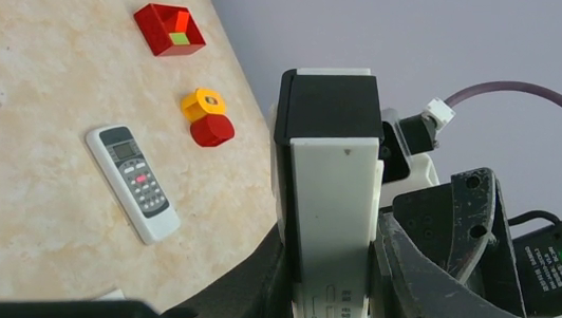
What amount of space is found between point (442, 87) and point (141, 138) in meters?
0.521

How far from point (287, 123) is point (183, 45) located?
629 mm

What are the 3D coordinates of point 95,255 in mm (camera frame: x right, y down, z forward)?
(-171, 90, 447)

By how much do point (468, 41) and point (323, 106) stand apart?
30.30 inches

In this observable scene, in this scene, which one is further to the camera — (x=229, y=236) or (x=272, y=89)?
(x=272, y=89)

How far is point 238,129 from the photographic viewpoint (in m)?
0.782

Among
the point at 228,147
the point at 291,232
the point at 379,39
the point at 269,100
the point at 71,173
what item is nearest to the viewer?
the point at 291,232

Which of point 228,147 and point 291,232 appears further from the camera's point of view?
point 228,147

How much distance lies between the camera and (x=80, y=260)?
43.3 centimetres

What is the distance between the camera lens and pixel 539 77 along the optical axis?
0.726 m

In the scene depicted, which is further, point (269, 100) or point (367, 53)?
point (269, 100)

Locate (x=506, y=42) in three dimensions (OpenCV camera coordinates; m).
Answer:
(0.387, -0.200, 0.743)

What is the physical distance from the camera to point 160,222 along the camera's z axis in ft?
1.686

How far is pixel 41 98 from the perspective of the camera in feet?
1.554

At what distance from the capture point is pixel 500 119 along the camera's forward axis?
76.1 centimetres

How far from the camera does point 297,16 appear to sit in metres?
0.900

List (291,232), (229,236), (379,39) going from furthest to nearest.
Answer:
(379,39) → (229,236) → (291,232)

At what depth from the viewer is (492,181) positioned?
0.729 ft

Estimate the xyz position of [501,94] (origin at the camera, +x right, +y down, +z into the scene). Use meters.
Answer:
(0.384, -0.113, 0.756)

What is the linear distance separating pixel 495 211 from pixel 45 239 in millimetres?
366

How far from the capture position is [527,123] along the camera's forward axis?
0.742 m

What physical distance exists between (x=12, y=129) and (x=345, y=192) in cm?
42.0

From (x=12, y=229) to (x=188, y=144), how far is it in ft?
0.909
